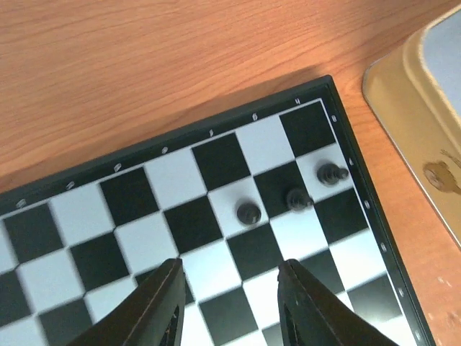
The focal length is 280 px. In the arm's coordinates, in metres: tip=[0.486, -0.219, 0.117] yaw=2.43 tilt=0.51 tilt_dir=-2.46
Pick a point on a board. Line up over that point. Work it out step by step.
Board: pixel (90, 228)
Spot straight below the gripper: (219, 236)
Gap right in the image ≈ -0.082 m
Gap up in the image ≈ 0.006 m
Image right, in the arm's axes = (cos(yaw), sin(yaw)) = (cos(2.43), sin(2.43)) = (-0.757, 0.653)
Image up, in the arm's axes = (-sin(yaw), cos(yaw)) = (-0.653, -0.757)
Move = gap right · image right + gap up · image up = -0.082 · (-0.757, 0.653) + 0.006 · (-0.653, -0.757) = (0.058, -0.058) m
Target = tip + move = (0.486, -0.219) + (0.058, -0.058) = (0.544, -0.277) m
Length of the move = √(0.058² + (-0.058)²) = 0.082 m
Lined up before the move (within 0.02 m)? 0.082 ≥ 0.02, so no
